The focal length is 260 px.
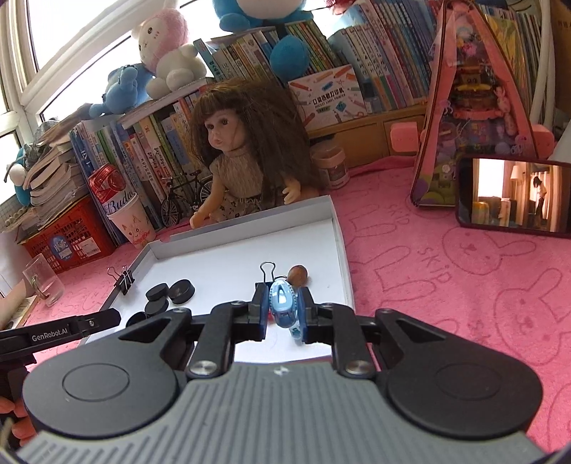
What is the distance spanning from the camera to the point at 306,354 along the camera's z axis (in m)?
0.198

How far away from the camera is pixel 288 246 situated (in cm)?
33.5

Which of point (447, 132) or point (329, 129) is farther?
point (329, 129)

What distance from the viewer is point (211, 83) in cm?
42.8

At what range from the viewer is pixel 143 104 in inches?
17.81

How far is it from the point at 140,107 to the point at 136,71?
0.088m

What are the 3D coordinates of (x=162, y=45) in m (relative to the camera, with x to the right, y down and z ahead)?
(-0.262, -0.396, 0.437)

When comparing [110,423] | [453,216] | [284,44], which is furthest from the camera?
[284,44]

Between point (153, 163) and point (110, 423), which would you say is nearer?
point (110, 423)

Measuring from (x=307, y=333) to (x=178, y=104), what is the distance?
1.671ft

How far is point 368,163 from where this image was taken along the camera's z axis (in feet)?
1.521

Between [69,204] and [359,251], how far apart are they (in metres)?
0.594

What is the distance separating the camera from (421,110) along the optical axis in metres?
0.409

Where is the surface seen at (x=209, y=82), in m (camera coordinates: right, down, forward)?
(-0.133, -0.265, 0.425)

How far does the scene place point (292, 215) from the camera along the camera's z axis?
36.1 centimetres

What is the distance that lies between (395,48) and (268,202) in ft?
1.248

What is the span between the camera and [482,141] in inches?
9.21

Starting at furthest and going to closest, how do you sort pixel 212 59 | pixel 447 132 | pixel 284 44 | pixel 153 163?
pixel 153 163 > pixel 212 59 > pixel 284 44 > pixel 447 132

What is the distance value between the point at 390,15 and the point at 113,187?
625 millimetres

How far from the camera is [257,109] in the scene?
0.339m

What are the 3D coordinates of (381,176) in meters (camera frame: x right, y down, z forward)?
(0.170, -0.088, 0.429)

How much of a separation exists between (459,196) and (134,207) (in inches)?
21.09

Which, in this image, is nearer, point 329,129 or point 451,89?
point 451,89
